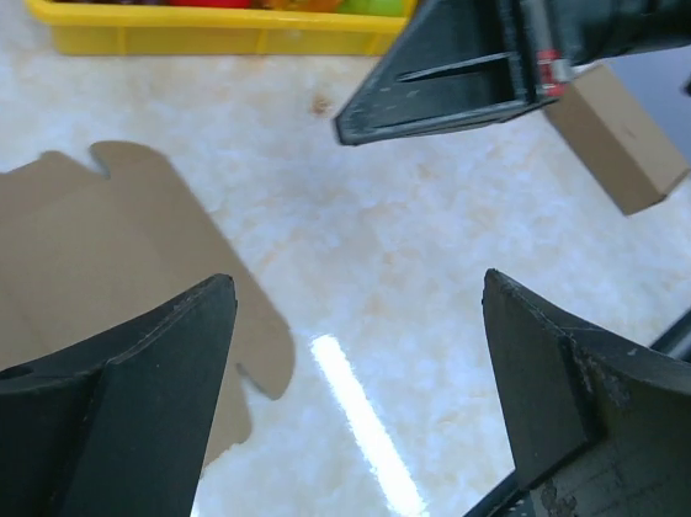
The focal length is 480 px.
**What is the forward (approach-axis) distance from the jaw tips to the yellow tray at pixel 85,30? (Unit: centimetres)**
27.8 cm from the fingertips.

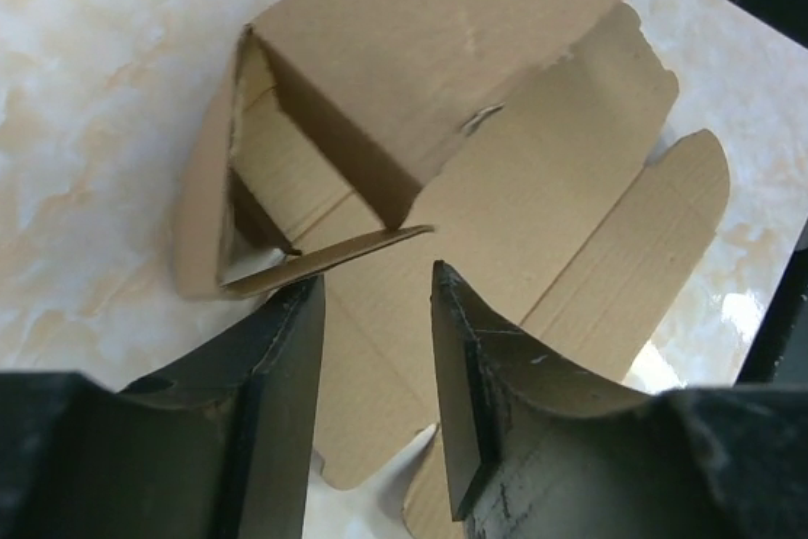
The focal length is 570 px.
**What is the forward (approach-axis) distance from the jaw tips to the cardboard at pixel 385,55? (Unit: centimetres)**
1.7 cm from the fingertips.

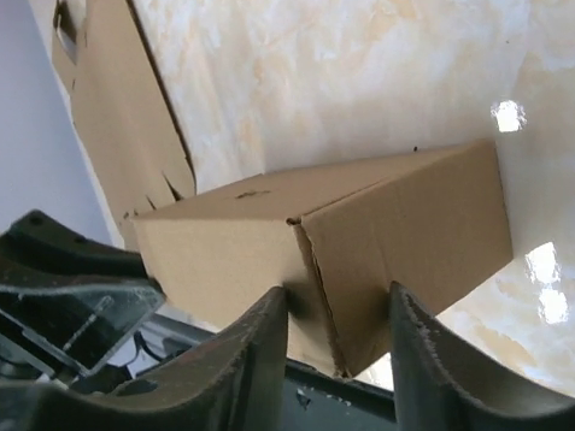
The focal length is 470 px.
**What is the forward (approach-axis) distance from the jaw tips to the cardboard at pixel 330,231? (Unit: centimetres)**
0.6 cm from the fingertips.

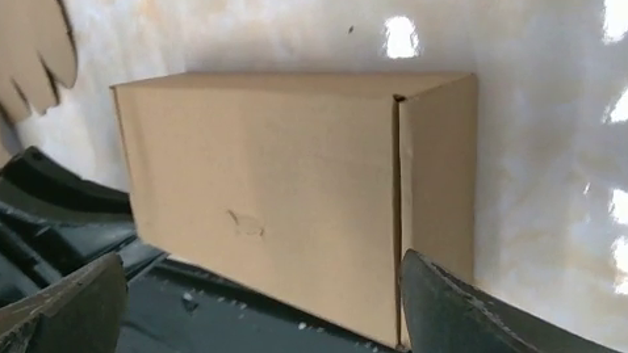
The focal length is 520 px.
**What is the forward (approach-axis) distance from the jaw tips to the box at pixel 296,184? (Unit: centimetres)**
4.8 cm from the fingertips.

